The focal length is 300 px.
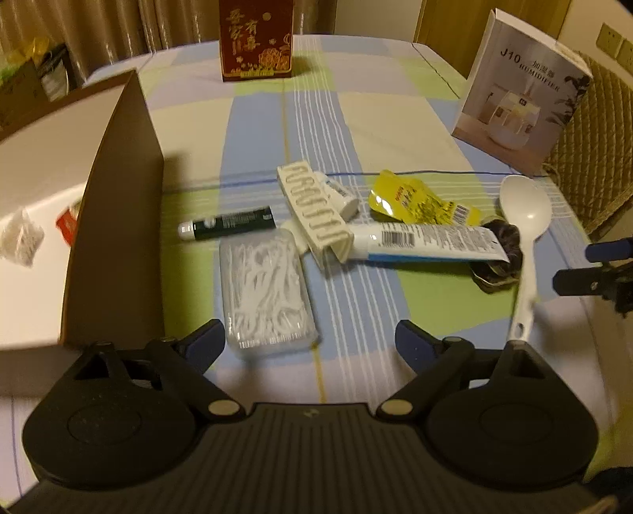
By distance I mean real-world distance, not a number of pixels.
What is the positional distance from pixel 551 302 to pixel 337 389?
0.222m

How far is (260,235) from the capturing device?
0.696 feet

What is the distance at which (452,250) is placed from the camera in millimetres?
198

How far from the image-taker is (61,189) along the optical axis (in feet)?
0.810

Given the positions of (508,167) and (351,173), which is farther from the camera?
(508,167)

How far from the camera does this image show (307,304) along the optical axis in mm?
188

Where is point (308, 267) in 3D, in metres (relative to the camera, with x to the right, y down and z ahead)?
(-0.002, 0.011, 0.222)

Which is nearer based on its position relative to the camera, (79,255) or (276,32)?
(79,255)

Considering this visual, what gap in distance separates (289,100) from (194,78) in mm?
177

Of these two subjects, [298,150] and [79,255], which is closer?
[79,255]

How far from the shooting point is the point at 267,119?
0.320 m

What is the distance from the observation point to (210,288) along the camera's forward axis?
20.7 cm

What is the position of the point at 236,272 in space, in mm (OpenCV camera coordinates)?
(-49, 13, 190)

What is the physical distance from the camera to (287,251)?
20.3 cm

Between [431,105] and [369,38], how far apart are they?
0.983ft

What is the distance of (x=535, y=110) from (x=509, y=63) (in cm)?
6.3

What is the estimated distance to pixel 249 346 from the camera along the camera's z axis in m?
0.169

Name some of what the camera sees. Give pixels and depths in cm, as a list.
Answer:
- cream hair clip (312,213): 19.9 cm
- dark tube (225,227): 22.8 cm
- table (356,131): 31.7 cm
- dark scrunchie (512,246): 21.0 cm
- open cardboard box (115,206): 13.9 cm
- yellow sachet (415,199): 24.4 cm
